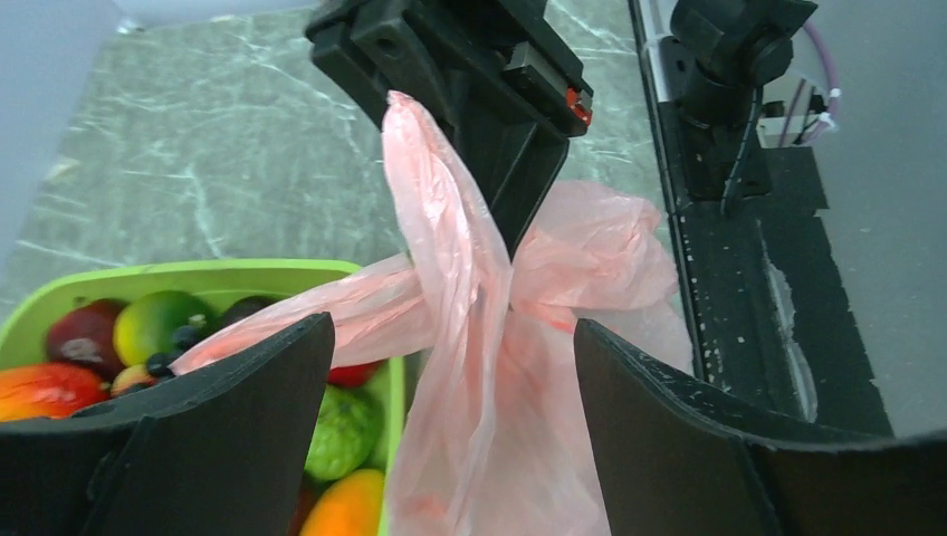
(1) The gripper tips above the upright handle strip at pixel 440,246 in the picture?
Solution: No.
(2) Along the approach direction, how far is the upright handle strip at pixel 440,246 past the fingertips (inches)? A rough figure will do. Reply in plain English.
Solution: Along where the gripper points, the separation between its tips and the upright handle strip at pixel 440,246 is 1 inch.
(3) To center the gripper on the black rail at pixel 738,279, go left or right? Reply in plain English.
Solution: From the hand's current position, the black rail at pixel 738,279 is to the right.
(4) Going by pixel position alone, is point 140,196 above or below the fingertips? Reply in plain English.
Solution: In the picture, point 140,196 is above the fingertips.
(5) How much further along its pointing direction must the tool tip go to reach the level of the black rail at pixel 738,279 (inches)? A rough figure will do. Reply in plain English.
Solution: Along where the gripper points, the separation between its tips and the black rail at pixel 738,279 is 7 inches.
